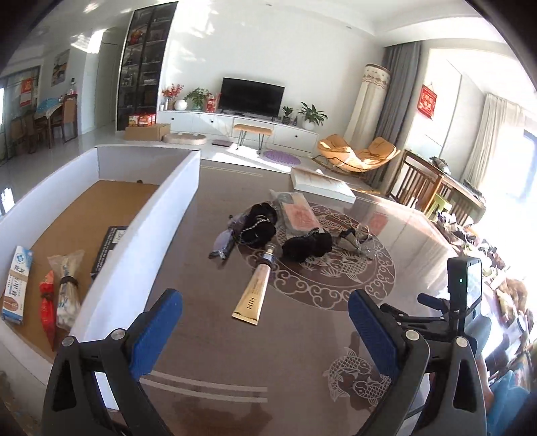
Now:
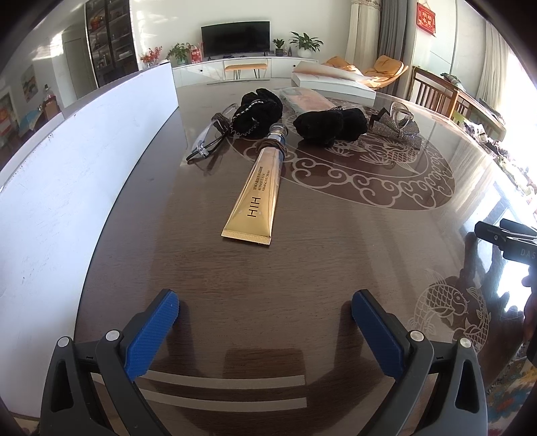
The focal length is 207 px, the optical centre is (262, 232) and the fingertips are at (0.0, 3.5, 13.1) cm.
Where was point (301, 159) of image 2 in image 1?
[281, 271]
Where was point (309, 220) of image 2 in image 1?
[278, 313]
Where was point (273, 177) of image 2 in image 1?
[263, 286]
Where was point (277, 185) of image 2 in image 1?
[264, 290]
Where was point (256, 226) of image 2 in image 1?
[251, 314]
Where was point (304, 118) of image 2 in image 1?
[289, 244]
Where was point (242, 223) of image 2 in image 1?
[244, 311]
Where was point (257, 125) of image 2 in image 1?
[258, 239]
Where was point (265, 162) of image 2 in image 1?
[260, 275]
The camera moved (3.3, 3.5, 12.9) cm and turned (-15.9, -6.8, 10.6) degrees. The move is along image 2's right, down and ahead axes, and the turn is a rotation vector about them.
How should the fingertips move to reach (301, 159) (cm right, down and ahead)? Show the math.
Same point in image 1: (281, 271)
Lens distortion: too large to triangulate
Depth ≈ 19.9 cm
Right of the camera ≈ 3.9 cm
Down from the camera ≈ -7.5 cm
From the fingertips = (right, down, depth) − fingertips = (3.9, -7.5, 19.9) − (0.0, 3.5, 13.1) = (3.9, -11.0, 6.8) cm
Between the fingers? no
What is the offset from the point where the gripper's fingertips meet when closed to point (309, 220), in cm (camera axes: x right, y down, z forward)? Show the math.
Same point in image 1: (278, 313)
Lens distortion: too large to triangulate
Depth ≈ 15.0 cm
Right of the camera = (x − centre x) × depth ÷ focal length = (309 − 262) × 15.0 ÷ 207 = 3.4 cm
Down from the camera = (y − centre y) × depth ÷ focal length = (220 − 232) × 15.0 ÷ 207 = -0.9 cm
From the fingertips = (right, down, depth) − fingertips = (3.4, -0.9, 15.0) − (0.0, 3.5, 13.1) = (3.4, -4.4, 1.9) cm
Between the fingers? no
